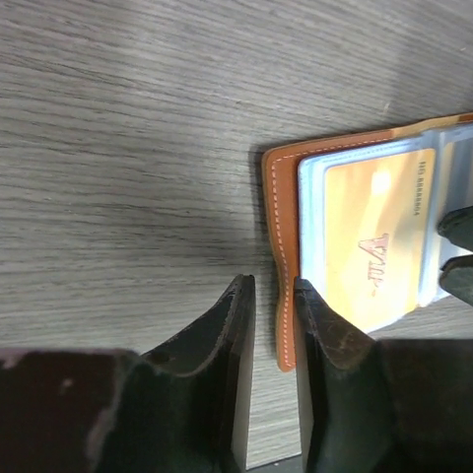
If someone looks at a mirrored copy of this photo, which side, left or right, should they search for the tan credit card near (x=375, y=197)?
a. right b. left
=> b. left
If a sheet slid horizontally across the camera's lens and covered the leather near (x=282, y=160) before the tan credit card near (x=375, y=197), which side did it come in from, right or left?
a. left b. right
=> a. left
